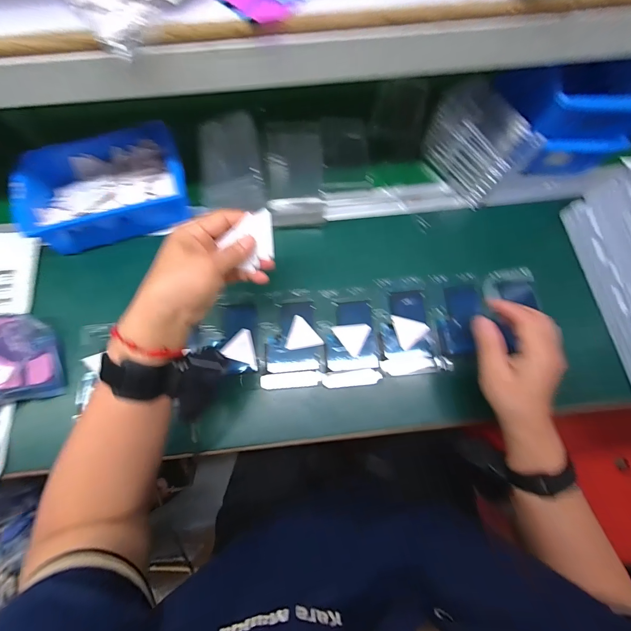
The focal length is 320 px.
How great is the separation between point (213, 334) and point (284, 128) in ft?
0.96

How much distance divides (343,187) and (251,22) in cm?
23.7

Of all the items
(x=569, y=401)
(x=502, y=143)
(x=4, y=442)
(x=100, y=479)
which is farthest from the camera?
(x=569, y=401)

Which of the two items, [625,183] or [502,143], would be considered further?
[502,143]

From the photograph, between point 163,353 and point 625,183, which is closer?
point 163,353

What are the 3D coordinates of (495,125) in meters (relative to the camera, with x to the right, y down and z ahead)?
(0.245, -0.259, 0.435)

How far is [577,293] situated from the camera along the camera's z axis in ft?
1.51

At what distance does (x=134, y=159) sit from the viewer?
44.5cm

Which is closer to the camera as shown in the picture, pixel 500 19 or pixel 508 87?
pixel 500 19

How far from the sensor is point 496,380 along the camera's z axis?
1.067 feet

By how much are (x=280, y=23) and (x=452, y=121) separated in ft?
0.91

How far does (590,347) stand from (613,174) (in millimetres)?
226

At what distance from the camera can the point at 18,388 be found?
1.189 ft

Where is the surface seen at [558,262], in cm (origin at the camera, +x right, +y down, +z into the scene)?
(36.5, -7.9, 48.1)

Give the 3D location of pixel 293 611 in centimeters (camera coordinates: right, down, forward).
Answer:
(-1.3, 17.3, 18.7)

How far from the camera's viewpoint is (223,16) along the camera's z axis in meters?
0.26

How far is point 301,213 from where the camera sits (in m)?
0.43

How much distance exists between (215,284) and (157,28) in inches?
7.97

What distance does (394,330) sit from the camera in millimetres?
414

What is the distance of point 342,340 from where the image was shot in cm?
41.1

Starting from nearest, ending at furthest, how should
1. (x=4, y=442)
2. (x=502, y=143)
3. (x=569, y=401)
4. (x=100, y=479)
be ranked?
(x=100, y=479), (x=4, y=442), (x=502, y=143), (x=569, y=401)

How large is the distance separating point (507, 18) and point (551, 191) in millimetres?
304

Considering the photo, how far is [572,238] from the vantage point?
0.45 meters
